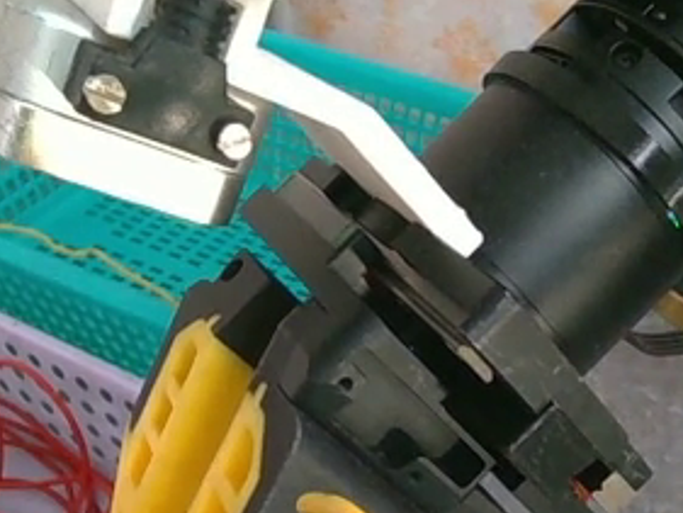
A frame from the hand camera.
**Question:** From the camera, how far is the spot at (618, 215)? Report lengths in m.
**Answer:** The distance between the lens and the spot at (618, 215) is 0.175 m.

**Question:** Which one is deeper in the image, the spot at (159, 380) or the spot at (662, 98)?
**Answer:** Out of the spot at (662, 98) and the spot at (159, 380), the one further from the camera is the spot at (159, 380).

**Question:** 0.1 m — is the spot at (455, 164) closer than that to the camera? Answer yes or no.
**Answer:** No.

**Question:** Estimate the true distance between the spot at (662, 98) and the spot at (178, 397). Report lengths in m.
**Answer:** The distance separating the spot at (662, 98) and the spot at (178, 397) is roughly 0.114 m.

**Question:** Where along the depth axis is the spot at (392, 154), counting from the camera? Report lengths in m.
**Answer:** In camera coordinates, the spot at (392, 154) has a depth of 0.163 m.

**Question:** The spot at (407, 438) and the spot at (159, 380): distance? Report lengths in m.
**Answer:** In the real scene, the spot at (407, 438) and the spot at (159, 380) are separated by 0.068 m, point to point.

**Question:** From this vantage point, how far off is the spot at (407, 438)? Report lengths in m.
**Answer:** Along the camera's viewing axis, the spot at (407, 438) is 0.169 m out.

